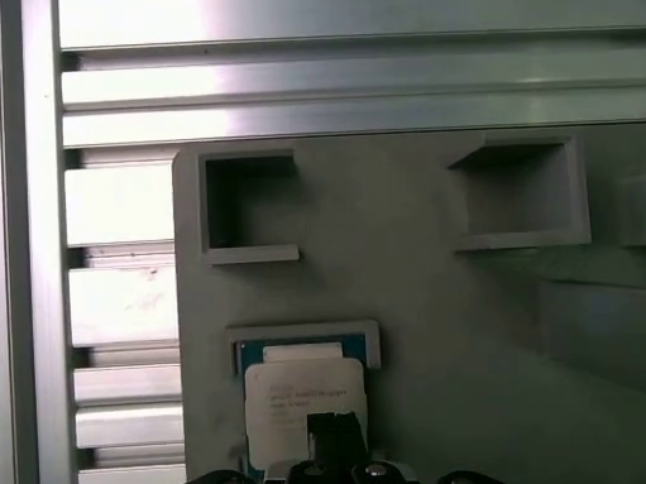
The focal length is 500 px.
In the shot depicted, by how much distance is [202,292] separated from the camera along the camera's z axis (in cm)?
19.3

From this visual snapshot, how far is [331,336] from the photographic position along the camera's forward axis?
184mm

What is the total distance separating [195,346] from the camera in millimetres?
192

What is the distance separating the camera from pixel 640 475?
203 mm

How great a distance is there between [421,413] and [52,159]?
178 millimetres

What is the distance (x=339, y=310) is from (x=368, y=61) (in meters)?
0.10

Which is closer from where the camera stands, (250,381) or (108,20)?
(250,381)

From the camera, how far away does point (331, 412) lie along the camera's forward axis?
0.16m

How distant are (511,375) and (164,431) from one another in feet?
0.46

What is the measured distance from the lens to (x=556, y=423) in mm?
201

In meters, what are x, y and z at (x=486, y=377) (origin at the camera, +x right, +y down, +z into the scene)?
(0.064, 0.053, 0.199)

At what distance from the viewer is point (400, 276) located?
0.20 m

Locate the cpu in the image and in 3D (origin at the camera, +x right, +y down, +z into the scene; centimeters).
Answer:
[302,401], at (-0.7, 5.7, 17.9)

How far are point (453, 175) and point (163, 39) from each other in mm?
129

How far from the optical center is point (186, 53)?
0.20 metres

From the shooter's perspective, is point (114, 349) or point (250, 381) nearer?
point (250, 381)

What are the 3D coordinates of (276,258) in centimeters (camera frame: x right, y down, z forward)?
(-1.5, 0.5, 15.6)

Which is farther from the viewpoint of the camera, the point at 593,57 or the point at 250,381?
the point at 593,57
